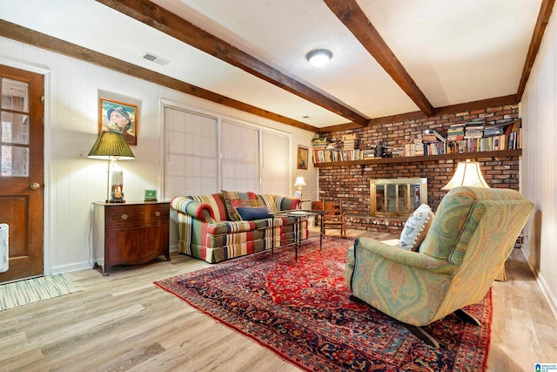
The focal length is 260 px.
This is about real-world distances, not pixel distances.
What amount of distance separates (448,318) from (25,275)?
12.5 feet

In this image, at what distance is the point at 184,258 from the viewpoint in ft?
11.4

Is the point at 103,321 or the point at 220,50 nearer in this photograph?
the point at 103,321

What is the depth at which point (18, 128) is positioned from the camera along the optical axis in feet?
8.66

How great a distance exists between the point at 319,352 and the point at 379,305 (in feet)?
1.82

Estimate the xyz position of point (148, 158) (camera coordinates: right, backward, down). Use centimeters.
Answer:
(-177, -361, -37)

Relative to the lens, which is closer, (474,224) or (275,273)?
(474,224)

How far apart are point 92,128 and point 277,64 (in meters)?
2.34

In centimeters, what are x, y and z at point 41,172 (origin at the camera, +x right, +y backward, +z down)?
(-246, -275, -14)

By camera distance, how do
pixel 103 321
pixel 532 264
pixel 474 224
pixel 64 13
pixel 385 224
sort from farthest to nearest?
pixel 385 224, pixel 532 264, pixel 64 13, pixel 103 321, pixel 474 224

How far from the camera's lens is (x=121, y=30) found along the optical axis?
260 centimetres

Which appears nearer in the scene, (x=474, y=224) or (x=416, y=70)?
(x=474, y=224)

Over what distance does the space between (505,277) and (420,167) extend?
2.97m

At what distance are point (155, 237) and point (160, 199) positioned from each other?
29.0 inches

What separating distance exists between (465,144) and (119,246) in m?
5.59

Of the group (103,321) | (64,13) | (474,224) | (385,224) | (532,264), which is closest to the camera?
(474,224)

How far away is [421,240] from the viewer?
175 centimetres

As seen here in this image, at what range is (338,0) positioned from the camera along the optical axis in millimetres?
1993

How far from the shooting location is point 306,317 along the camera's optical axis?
6.17ft

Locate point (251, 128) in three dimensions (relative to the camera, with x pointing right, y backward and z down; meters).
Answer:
(-0.53, -5.13, -1.11)

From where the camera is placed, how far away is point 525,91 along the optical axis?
387cm

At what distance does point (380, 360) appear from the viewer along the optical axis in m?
1.42

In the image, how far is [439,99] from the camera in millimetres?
4625
